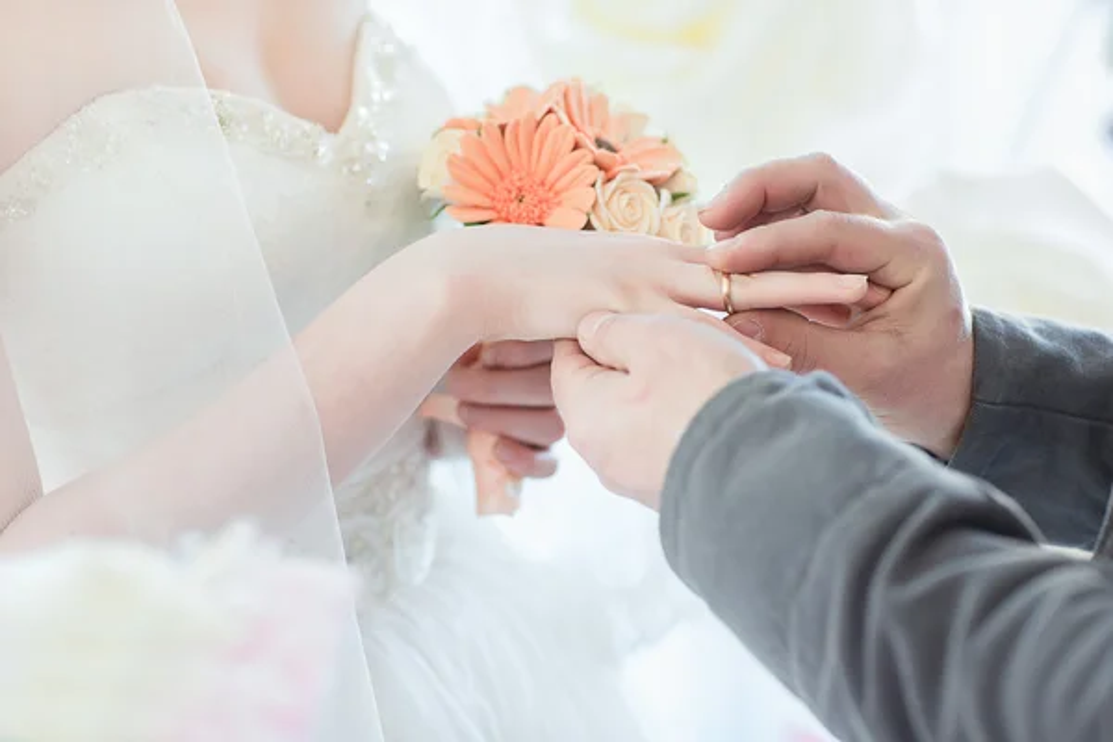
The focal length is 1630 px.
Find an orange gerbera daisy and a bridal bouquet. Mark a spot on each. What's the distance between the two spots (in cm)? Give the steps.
Orange gerbera daisy: at (522, 175), depth ≈ 77.4 cm
Bridal bouquet: at (555, 191), depth ≈ 77.0 cm
Gap in the image plane ≈ 1.8 cm
Depth gap = 77.4 - 77.0 = 0.4 cm
Total distance = √(gap in the image plane² + depth gap²) = √(1.8² + 0.4²) = 1.8 cm
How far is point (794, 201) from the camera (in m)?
0.732
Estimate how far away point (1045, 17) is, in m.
0.991
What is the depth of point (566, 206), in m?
0.764
